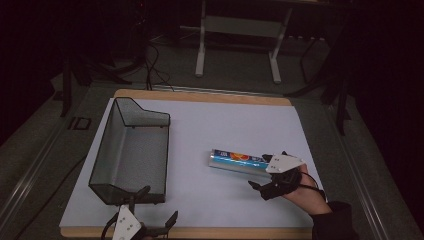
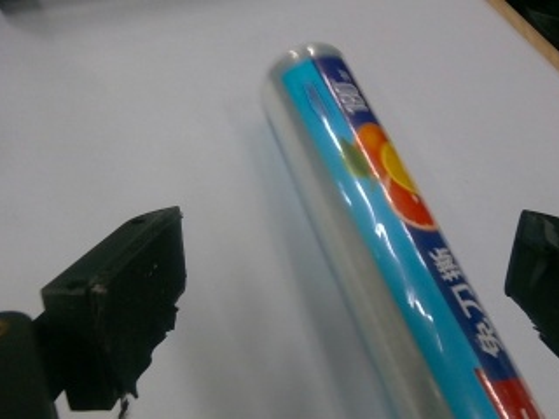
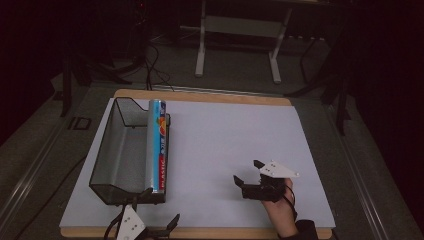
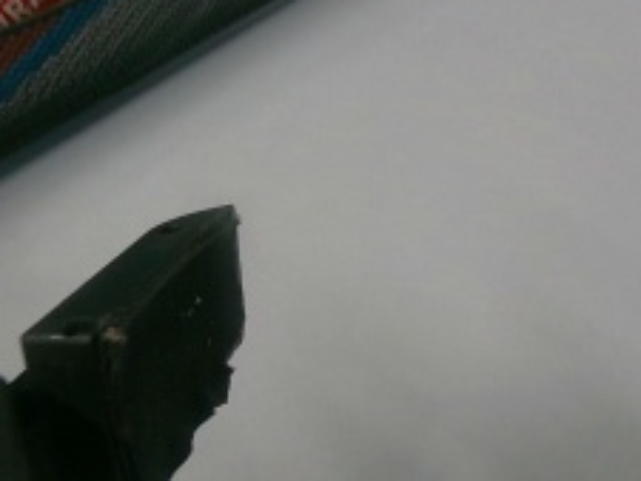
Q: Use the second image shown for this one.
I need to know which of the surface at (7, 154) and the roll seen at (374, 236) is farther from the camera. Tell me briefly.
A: My answer is the surface at (7, 154).
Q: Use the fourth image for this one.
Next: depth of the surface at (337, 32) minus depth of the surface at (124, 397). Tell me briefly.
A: It's 275 mm deeper.
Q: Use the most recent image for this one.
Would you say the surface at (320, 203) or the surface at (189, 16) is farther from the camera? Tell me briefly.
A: The surface at (189, 16) is the farther one.
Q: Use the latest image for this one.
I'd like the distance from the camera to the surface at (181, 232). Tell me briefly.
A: Maybe 89 mm.
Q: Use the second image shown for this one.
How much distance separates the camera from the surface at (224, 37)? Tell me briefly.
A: Around 292 mm.
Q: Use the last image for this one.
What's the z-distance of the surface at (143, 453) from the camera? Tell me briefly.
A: Roughly 73 mm.
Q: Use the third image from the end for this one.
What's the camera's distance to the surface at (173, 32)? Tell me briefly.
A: It's about 285 mm away.
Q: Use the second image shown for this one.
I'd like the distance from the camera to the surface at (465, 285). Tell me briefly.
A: Depth: 162 mm.
